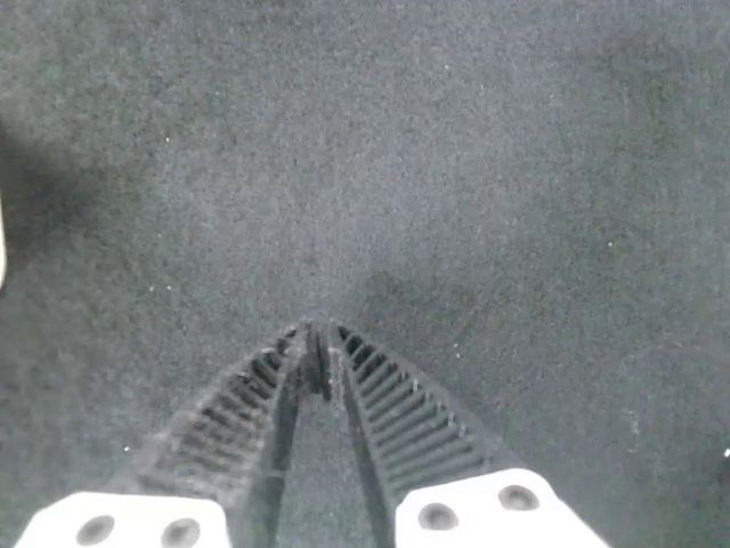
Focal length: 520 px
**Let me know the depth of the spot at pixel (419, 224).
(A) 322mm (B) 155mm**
(B)

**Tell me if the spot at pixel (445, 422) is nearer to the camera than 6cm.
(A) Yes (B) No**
(B)

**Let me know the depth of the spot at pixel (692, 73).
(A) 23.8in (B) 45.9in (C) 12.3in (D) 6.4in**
(D)

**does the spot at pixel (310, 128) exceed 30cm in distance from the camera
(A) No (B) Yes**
(A)

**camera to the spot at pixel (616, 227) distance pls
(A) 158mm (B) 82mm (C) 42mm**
(A)

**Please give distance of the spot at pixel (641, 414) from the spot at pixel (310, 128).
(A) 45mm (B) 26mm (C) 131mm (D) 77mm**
(C)

